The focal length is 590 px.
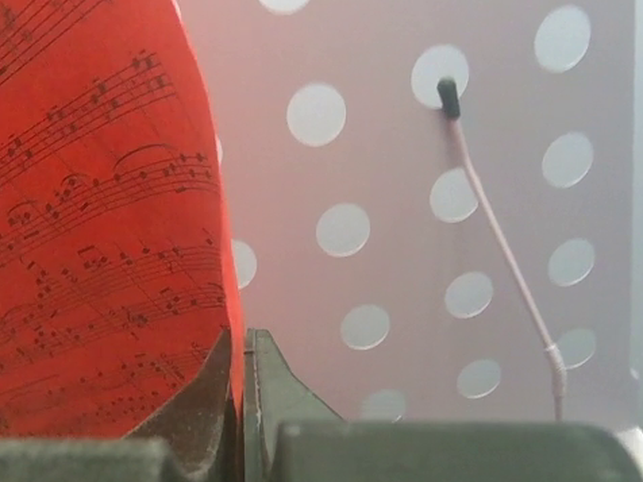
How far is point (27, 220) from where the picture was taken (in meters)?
0.143

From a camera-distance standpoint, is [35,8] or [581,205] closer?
[35,8]

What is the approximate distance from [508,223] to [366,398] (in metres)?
0.090

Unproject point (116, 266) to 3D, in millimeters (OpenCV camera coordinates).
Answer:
(-54, 7, 148)

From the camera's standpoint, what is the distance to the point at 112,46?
0.377 feet

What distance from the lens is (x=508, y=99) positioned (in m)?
0.212

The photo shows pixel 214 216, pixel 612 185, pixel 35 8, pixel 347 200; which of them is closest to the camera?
pixel 35 8

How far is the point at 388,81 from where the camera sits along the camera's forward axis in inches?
7.87

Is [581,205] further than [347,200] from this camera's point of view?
Yes

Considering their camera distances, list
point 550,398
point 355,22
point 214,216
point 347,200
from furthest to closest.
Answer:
point 550,398, point 347,200, point 355,22, point 214,216

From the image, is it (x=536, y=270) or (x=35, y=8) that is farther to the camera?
(x=536, y=270)

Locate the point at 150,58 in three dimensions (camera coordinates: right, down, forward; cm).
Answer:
(-3.4, -3.7, 11.6)

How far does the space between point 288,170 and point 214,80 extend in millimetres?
39

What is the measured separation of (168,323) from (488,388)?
158 millimetres

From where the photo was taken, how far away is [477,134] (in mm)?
215

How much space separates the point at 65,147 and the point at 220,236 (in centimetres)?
4.1

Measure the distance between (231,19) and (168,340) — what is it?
0.325ft

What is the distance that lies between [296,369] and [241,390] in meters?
0.137

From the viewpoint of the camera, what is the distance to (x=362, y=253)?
8.71 inches

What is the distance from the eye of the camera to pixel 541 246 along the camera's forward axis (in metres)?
0.238

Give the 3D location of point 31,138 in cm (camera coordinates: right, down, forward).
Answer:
(-6.7, -2.4, 12.9)

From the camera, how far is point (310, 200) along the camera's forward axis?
0.683 ft

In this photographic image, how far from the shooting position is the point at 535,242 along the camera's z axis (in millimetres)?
237
